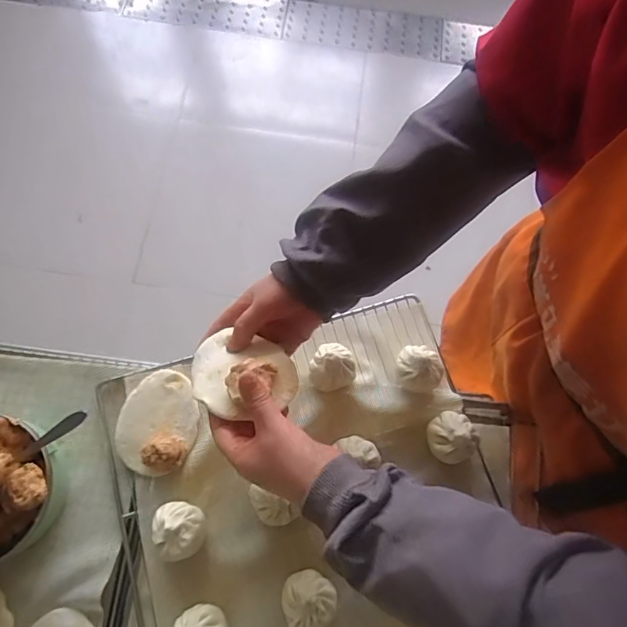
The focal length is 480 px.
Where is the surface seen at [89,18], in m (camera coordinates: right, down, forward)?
(-0.823, -1.083, 1.775)

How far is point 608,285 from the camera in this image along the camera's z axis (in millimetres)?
266

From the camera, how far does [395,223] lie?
427 mm

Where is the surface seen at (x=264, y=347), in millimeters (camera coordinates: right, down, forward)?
(-47, 34, 470)

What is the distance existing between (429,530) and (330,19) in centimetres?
189.2

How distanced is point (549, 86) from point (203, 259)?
1464 mm

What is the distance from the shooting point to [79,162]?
1593mm

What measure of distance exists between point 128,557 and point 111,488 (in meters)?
0.074

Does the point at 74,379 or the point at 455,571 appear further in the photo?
the point at 74,379

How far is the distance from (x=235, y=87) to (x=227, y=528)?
158.6cm

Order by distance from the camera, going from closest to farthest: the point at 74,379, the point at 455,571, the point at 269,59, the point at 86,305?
the point at 455,571, the point at 74,379, the point at 86,305, the point at 269,59

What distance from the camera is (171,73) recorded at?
168.0 cm

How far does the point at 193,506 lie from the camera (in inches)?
19.63

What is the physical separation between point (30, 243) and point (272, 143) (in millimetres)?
864

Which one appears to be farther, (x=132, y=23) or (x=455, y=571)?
(x=132, y=23)

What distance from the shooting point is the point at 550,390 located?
44.9cm

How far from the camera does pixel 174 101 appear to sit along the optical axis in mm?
1660

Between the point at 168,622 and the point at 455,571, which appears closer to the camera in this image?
the point at 455,571

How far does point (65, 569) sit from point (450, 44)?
1940 mm

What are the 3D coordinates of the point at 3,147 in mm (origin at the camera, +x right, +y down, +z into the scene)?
(-1032, -555, 1610)

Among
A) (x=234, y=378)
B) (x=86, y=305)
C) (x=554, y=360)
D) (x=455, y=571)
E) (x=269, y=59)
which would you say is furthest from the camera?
(x=269, y=59)

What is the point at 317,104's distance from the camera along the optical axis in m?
1.748

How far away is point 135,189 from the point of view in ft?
5.346
